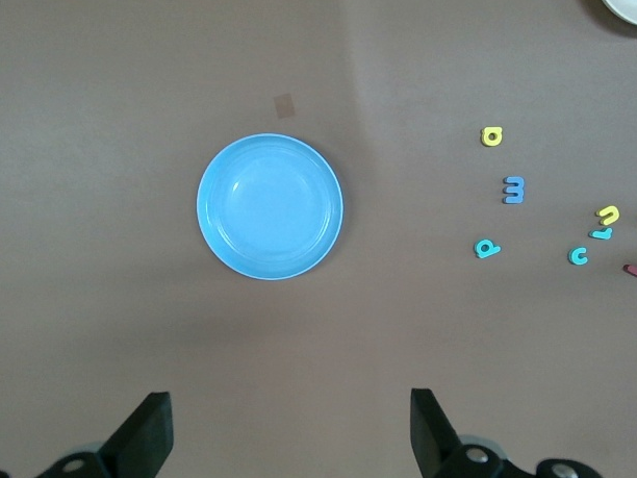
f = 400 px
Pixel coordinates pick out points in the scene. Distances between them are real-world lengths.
Operator: The point at column 348, row 36 to the point at column 268, row 274, how far?
Robot: roughly 13.2 inches
Operator: Give me the direct distance from the point at column 117, row 144 to the point at column 200, row 99.
Robot: Straight line: 5.2 inches.
Operator: If I'm looking through this camera, how far away is the point at column 200, row 99?
Robot: I'd estimate 21.5 inches.
Operator: Give me the range from the camera to the point at column 338, row 267.
Robot: Estimated at 22.8 inches.
Operator: Depth estimate for the point at column 56, row 176, please.
Robot: That's 22.3 inches.
Operator: Distance of the point at column 414, row 174 from the lens?
Robot: It's 22.0 inches away.
